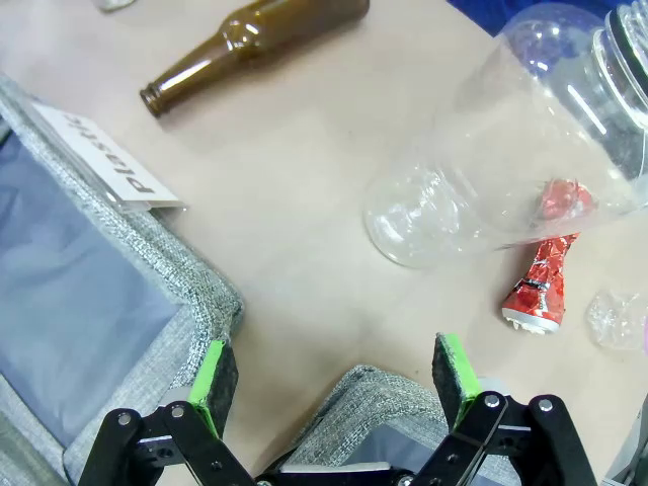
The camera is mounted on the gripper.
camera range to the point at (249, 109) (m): 0.268
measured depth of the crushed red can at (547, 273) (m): 0.240
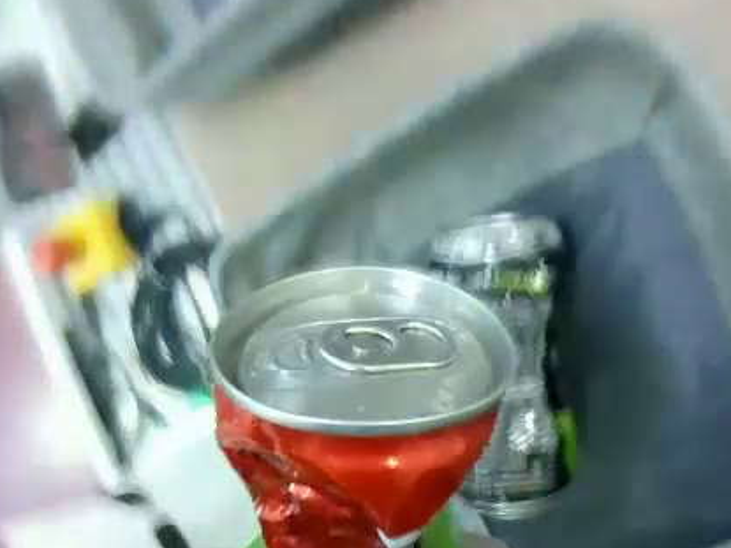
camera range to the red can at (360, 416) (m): 0.100
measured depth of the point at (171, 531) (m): 0.443
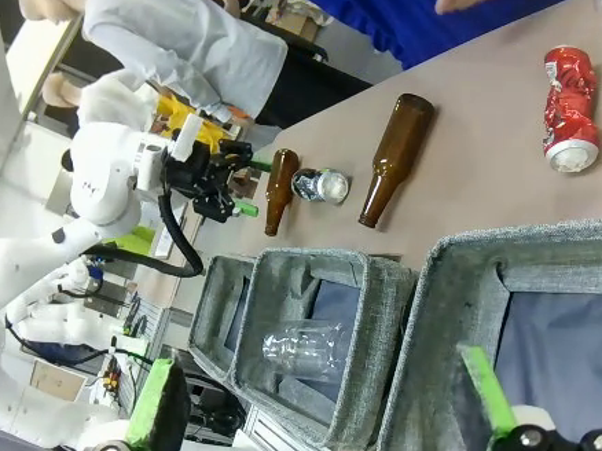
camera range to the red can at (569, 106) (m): 0.419
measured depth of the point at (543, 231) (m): 0.342
